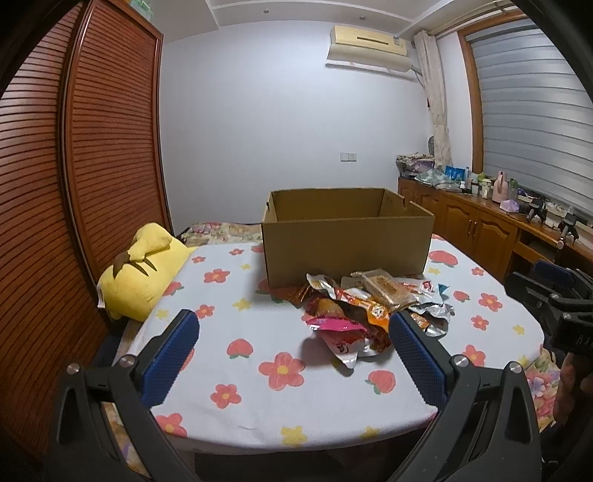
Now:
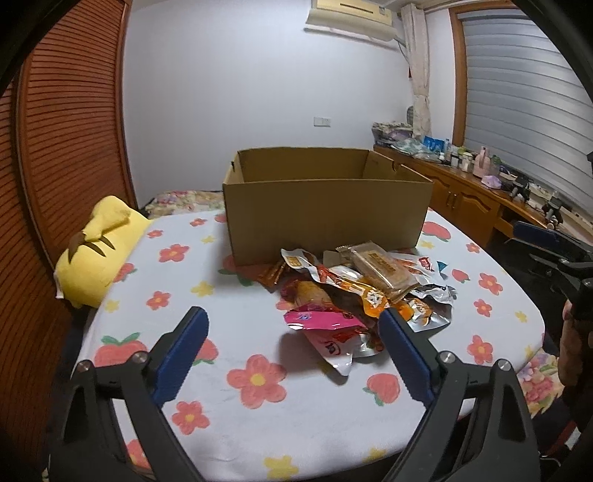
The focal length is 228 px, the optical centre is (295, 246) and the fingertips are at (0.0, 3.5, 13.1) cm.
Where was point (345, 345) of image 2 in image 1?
[352, 345]
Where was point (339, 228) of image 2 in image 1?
[355, 257]
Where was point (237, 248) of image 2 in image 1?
[271, 274]
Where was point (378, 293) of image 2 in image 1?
[381, 307]
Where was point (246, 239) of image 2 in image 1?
[279, 267]
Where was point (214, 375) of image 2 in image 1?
[248, 365]
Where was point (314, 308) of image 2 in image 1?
[329, 317]
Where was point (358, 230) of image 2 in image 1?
[371, 259]
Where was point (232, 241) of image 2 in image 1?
[268, 269]
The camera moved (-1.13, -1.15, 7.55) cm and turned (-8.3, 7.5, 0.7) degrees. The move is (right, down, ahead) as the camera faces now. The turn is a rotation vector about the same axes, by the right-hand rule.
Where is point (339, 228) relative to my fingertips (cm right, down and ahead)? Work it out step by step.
Match in image 1: (355, 257)
Lens distortion: too large to triangulate
Estimated depth ≈ 31.0 cm
Right of the camera = (x - centre x) · depth / focal length = (339 - 295) · 31.0 / 228 = 6.0 cm
Down from the camera = (y - centre y) · depth / focal length = (228 - 246) · 31.0 / 228 = -2.4 cm
Offset = (right, down, depth) - fingertips = (6.0, -2.4, 31.0) - (0.0, 3.5, 13.1) = (6.0, -5.9, 17.9) cm
Would the fingertips close on that exact spot? no
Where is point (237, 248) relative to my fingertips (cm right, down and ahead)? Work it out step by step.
Match in image 1: (271, 274)
Lens distortion: small
Corrected for the turn = (271, 274) rotated by (8.3, -7.5, -0.7) degrees = (241, 242)
Parallax in y = 242 - 248 = -6 px, too small to triangulate
Estimated depth ≈ 30.1 cm
Right of the camera = (x - centre x) · depth / focal length = (237 - 295) · 30.1 / 228 = -7.7 cm
Down from the camera = (y - centre y) · depth / focal length = (248 - 246) · 30.1 / 228 = 0.3 cm
Offset = (right, down, depth) - fingertips = (-7.7, 0.3, 30.1) - (0.0, 3.5, 13.1) = (-7.7, -3.2, 17.0) cm
Would the fingertips close on that exact spot? no
